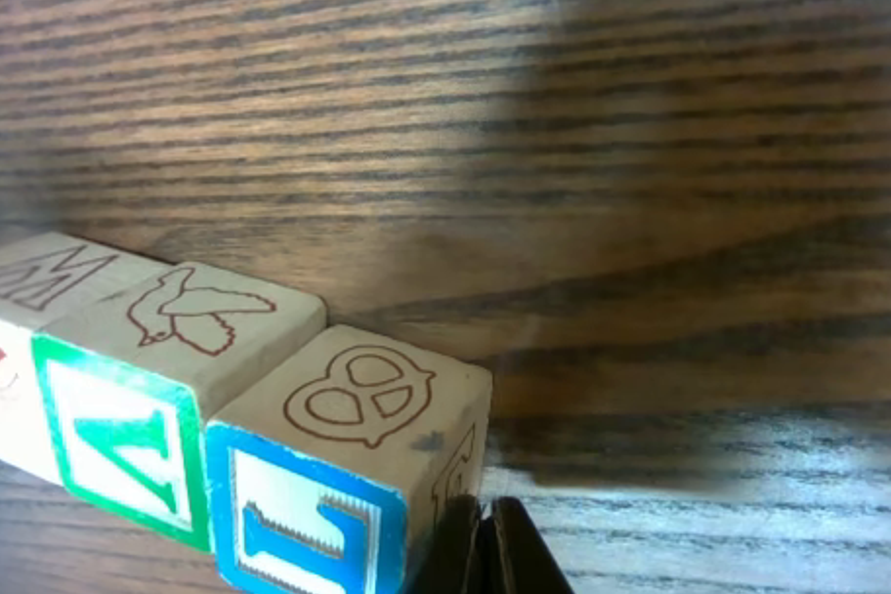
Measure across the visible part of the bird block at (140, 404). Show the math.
Actual size: about 4.1 cm
Edges: (92, 500), (211, 267)
Apparent size = sqrt((211 - 92)^2 + (500 - 267)^2) = 262 px
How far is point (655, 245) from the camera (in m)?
0.084
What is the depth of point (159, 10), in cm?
9.6
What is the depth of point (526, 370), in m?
0.098
